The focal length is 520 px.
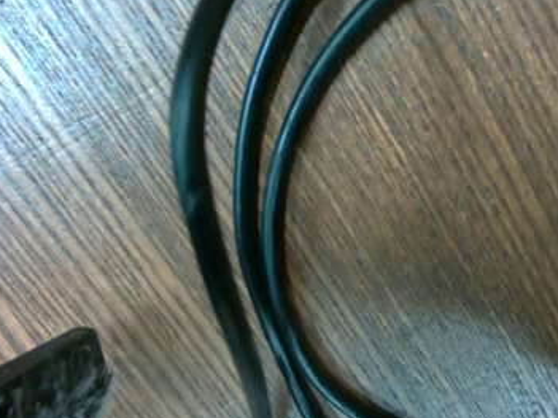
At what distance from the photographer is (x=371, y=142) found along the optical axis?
9.0cm

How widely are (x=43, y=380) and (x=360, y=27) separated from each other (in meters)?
0.074

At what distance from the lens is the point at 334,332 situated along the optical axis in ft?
0.336

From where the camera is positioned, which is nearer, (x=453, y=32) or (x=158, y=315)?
(x=453, y=32)

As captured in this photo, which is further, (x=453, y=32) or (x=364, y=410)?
(x=364, y=410)

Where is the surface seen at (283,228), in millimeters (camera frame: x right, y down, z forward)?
(1, 3, 98)

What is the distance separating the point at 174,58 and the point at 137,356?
0.200 feet

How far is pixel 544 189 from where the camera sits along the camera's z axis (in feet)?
0.283

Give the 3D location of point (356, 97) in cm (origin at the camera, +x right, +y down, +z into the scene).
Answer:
(1.4, -1.9, 8.9)

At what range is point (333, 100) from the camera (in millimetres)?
90

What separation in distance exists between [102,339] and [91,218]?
0.026 metres

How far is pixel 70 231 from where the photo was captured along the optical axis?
4.23 inches

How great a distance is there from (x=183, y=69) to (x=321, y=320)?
0.176ft

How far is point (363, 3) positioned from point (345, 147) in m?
0.025

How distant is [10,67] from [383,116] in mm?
68

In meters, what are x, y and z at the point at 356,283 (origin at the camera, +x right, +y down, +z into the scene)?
(0.015, 0.014, 0.099)

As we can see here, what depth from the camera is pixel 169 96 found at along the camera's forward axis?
0.095m

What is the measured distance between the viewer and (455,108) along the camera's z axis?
86mm

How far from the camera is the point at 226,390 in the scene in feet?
0.364

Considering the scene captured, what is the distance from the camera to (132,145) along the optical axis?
3.92 inches

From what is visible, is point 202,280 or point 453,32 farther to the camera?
point 202,280
